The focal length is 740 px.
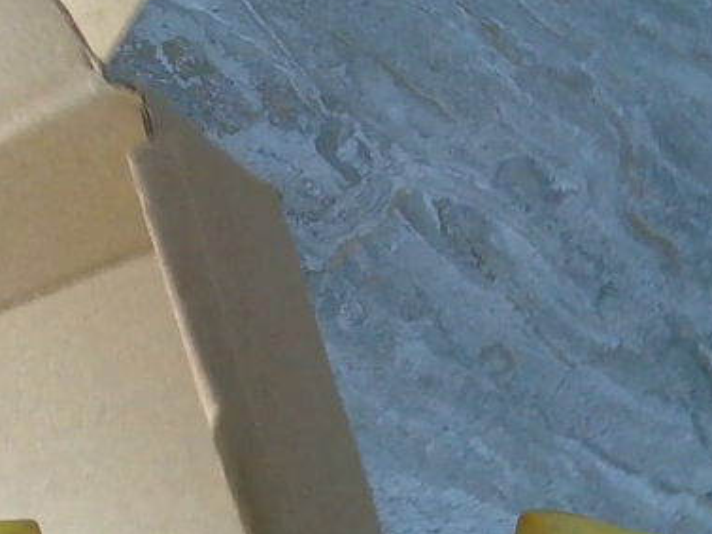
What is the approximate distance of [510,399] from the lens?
30.2cm

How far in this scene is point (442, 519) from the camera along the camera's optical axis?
0.934ft

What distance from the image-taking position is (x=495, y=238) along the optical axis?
31.6 cm

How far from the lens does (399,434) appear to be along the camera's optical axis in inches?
11.32

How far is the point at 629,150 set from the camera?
0.341 m

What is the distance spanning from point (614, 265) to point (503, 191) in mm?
57

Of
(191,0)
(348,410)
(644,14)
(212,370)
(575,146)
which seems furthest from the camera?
(644,14)

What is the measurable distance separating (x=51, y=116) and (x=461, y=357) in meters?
0.220

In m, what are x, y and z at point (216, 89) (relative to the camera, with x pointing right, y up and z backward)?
(-0.058, 0.073, -0.300)

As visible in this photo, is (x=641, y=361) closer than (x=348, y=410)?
No

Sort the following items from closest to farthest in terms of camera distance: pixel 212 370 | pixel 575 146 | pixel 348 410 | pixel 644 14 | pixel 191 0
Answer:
pixel 212 370, pixel 348 410, pixel 191 0, pixel 575 146, pixel 644 14

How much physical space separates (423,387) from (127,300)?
0.151 metres

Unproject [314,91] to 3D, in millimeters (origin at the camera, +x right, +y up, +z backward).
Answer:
(-18, 74, -311)

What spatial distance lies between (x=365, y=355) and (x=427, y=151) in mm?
91

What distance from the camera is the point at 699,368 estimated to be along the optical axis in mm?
326

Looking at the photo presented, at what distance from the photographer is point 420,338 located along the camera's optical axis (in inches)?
11.74

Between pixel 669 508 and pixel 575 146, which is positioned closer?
pixel 669 508

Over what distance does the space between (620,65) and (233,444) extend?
30.7 centimetres

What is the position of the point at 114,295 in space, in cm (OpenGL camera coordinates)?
(-5.9, -0.7, -17.4)

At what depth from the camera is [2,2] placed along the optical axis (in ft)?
0.338

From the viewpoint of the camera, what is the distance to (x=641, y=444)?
31.1cm

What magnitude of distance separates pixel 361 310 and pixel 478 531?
0.095m
